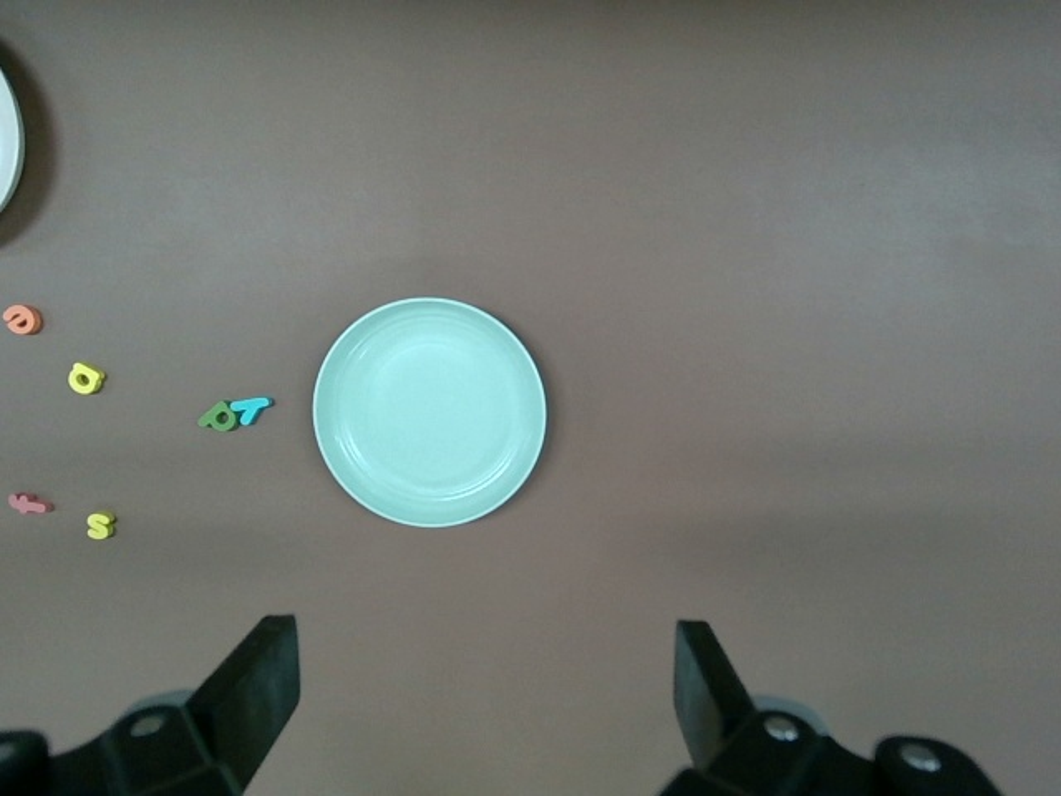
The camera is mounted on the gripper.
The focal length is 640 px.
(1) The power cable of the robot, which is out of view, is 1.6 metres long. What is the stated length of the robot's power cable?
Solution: The robot's power cable is stated to be 1.6 metres long.
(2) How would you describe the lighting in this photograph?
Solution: Dim and fairly soft
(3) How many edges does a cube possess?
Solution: A cube possesses twelve edges.
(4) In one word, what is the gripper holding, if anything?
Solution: Nothing
(5) check: width of the green plate at (430, 412) < 80mm? Reply YES or NO.
Solution: NO
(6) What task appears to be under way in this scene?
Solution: Possibly arranging small letters
